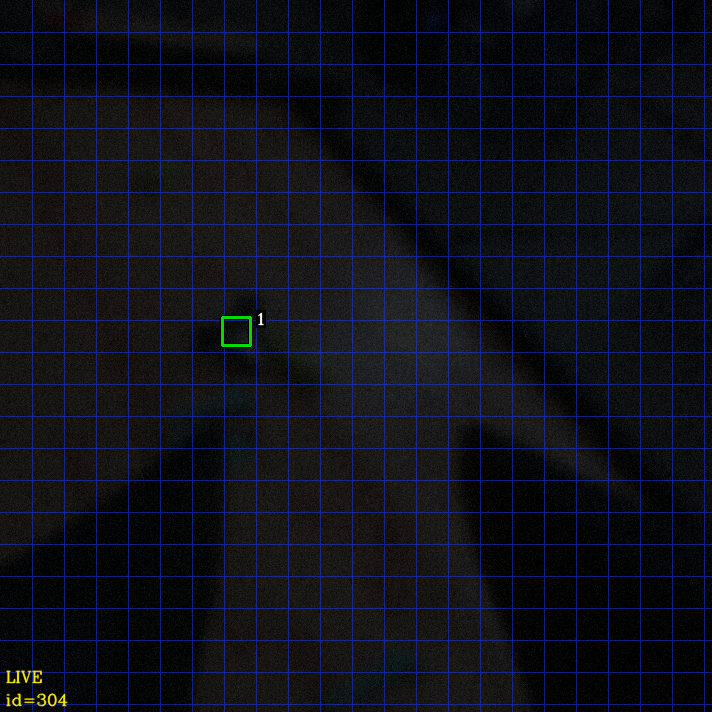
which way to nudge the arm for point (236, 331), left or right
left

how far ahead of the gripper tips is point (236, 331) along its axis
around 0.34 metres

